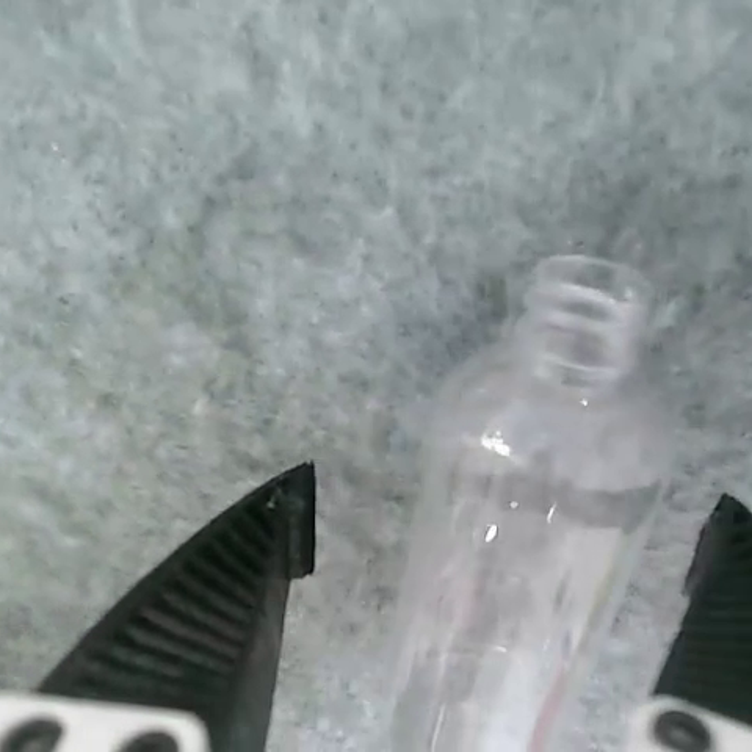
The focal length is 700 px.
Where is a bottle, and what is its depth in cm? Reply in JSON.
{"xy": [549, 447], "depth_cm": 13.6}
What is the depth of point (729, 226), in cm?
12.3
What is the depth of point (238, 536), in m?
0.111
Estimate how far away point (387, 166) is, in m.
0.125
